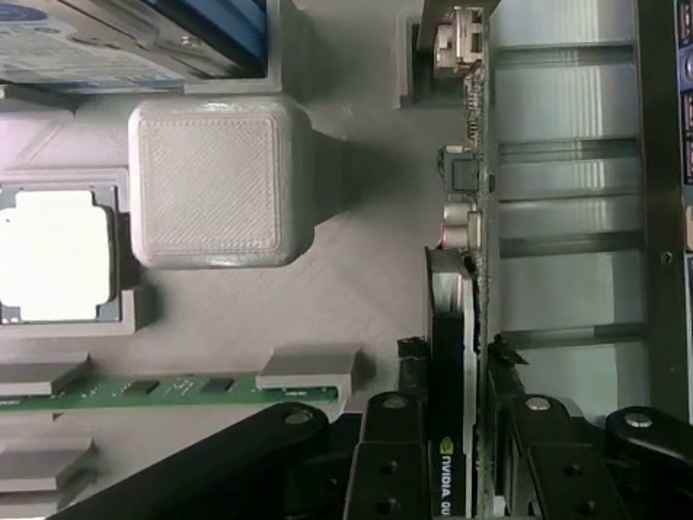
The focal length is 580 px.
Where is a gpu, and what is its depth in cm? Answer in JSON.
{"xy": [466, 176], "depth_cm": 14.9}
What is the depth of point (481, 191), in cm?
14.6
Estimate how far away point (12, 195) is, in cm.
21.9
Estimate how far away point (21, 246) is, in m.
0.22
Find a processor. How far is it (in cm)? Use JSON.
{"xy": [56, 254], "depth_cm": 21.7}
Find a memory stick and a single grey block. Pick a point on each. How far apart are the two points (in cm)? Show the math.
Memory stick: pixel (124, 394), depth ≈ 21.7 cm
Single grey block: pixel (222, 182), depth ≈ 9.5 cm
Gap in the image plane ≈ 11.5 cm
Depth gap = 21.7 - 9.5 = 12.2 cm
Distance = sqrt(gap in the image plane^2 + depth gap^2) = sqrt(11.5^2 + 12.2^2) = 16.8 cm
